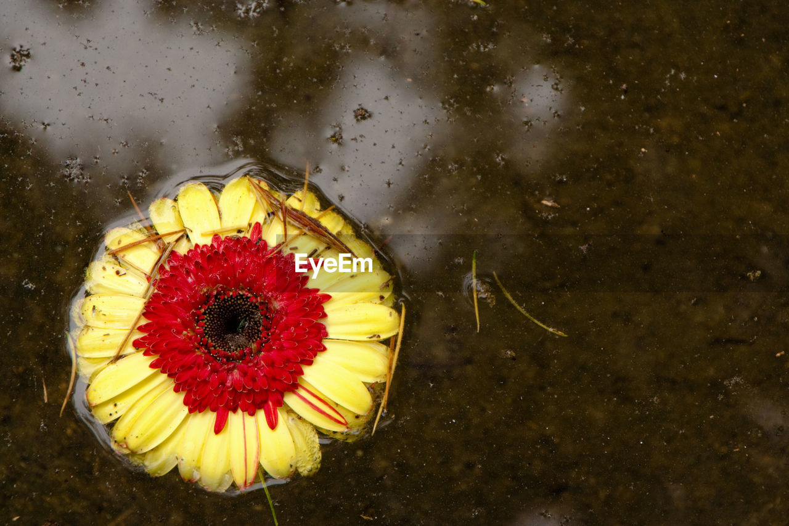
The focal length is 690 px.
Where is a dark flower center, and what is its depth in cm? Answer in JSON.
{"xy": [234, 325], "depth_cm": 21.0}
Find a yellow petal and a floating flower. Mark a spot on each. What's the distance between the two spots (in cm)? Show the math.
Yellow petal: at (360, 321), depth ~ 20.9 cm
Floating flower: at (233, 334), depth ~ 21.0 cm
Gap in the image plane ~ 3.9 cm
Depth gap = 21.0 - 20.9 = 0.1 cm
Distance = sqrt(gap in the image plane**2 + depth gap**2) = sqrt(3.9**2 + 0.1**2) = 3.9 cm
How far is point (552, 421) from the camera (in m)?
0.223
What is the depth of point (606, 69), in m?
0.221
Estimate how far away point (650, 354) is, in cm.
22.2
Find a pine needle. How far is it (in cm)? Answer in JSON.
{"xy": [391, 368], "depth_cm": 21.7}
